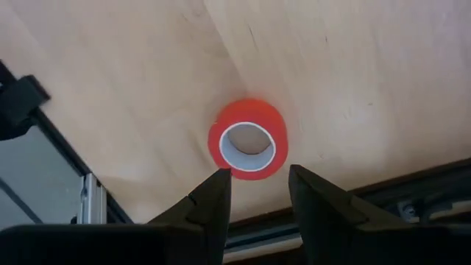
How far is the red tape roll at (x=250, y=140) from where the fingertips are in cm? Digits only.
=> 8.5
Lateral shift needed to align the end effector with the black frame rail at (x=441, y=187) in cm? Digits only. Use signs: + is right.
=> 13.7
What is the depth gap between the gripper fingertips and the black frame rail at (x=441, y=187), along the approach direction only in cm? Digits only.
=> 4.8
